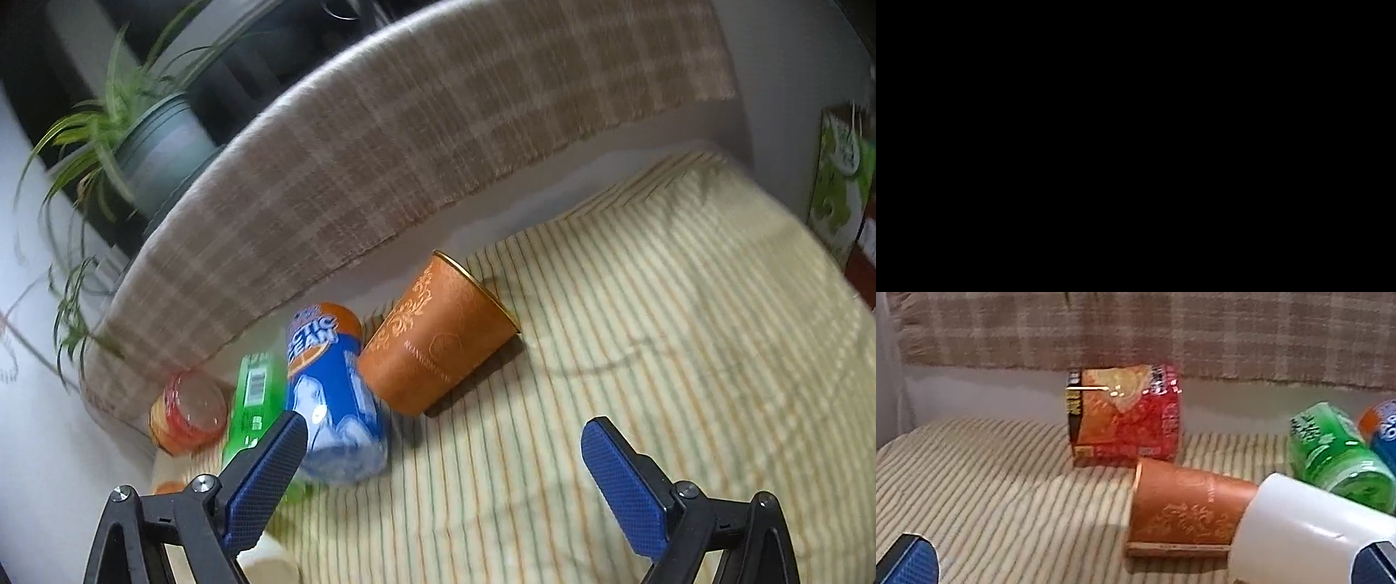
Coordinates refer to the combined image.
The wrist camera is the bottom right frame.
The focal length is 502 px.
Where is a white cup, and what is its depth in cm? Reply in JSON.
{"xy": [1309, 549], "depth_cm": 26.1}
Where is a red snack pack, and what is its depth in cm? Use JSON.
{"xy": [1126, 415], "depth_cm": 41.2}
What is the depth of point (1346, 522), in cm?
26.4
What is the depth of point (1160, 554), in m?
0.321
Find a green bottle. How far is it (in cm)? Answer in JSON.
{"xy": [1337, 451], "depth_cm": 34.8}
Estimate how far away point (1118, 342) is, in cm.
46.5
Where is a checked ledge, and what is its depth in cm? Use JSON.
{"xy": [1260, 310], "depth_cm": 43.5}
